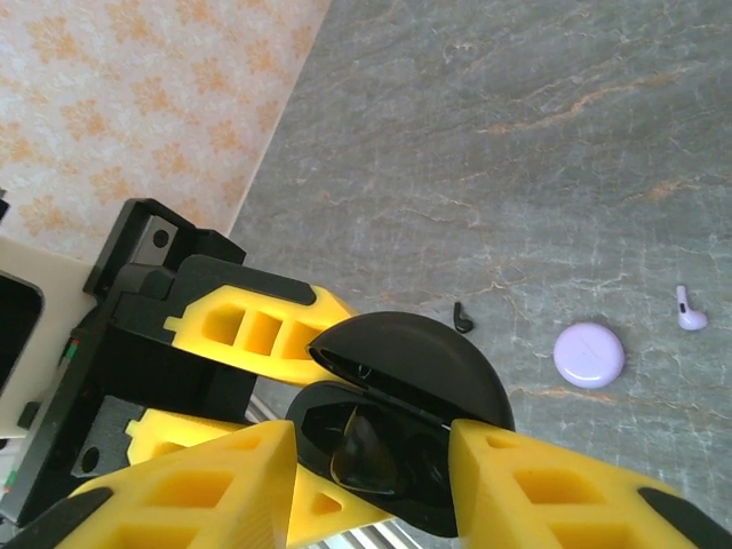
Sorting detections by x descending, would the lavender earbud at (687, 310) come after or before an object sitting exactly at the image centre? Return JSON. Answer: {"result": "before"}
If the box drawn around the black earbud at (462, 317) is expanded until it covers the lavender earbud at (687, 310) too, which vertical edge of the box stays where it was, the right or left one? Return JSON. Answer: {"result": "left"}
